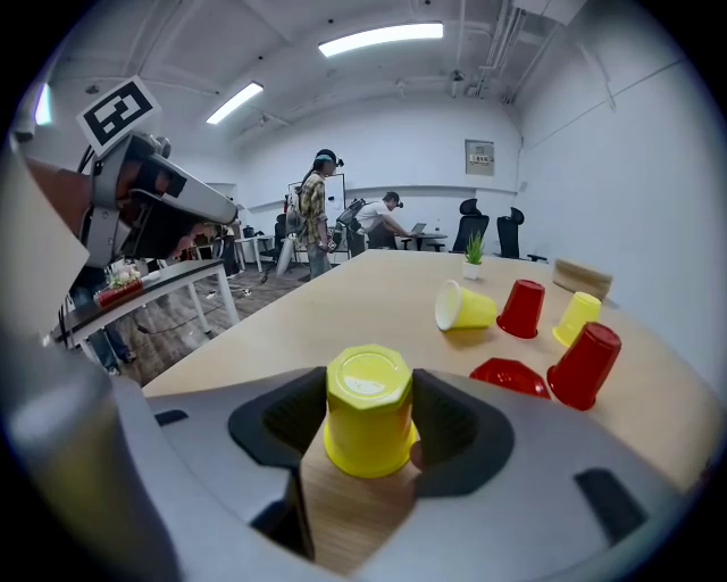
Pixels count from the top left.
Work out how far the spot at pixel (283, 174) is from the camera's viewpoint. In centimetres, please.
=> I'd estimate 293 cm.
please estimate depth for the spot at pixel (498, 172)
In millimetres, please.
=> Depth: 1905 mm.
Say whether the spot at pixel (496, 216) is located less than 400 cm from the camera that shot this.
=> Yes.
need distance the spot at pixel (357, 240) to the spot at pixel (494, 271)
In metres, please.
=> Around 1.77 m, point to point.
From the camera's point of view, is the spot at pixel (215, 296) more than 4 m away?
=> No.
